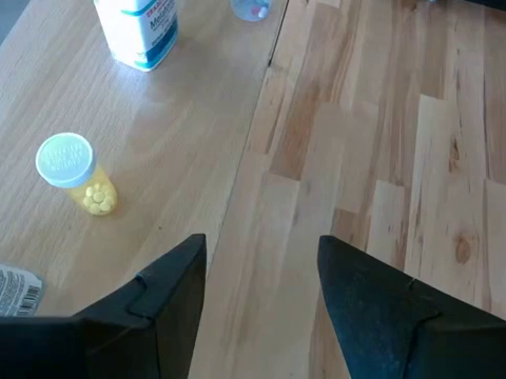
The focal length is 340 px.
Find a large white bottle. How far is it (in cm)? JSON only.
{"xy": [141, 26], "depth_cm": 21.4}
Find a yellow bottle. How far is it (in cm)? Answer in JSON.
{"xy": [72, 174], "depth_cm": 16.1}
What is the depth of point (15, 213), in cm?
21.0
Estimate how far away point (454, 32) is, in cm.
49.6
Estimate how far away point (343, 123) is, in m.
0.425
